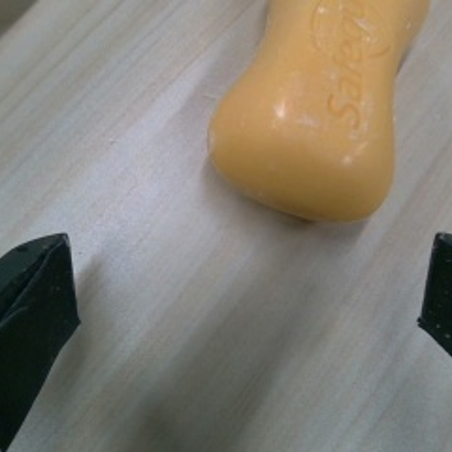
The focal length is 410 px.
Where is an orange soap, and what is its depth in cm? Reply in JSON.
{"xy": [302, 130], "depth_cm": 9.8}
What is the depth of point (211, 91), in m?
0.13
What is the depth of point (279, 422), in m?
0.12
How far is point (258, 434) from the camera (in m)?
0.11
